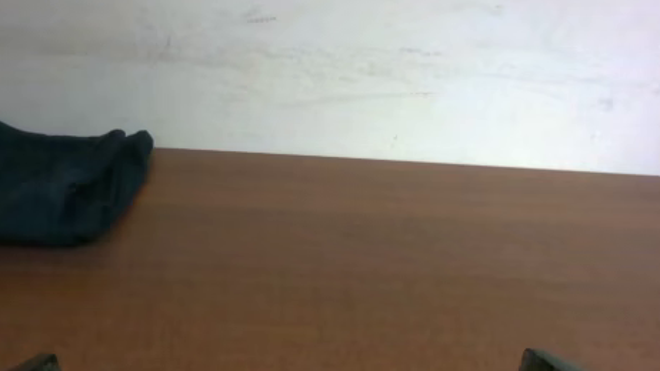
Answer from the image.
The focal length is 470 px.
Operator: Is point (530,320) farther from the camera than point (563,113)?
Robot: no
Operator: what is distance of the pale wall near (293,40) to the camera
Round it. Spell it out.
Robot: fifty-seven centimetres
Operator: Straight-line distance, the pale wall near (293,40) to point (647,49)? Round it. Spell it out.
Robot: forty-three centimetres
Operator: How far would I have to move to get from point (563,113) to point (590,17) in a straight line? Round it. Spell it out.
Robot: twelve centimetres
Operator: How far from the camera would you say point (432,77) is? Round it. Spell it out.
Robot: sixty centimetres
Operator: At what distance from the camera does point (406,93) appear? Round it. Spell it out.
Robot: sixty-one centimetres
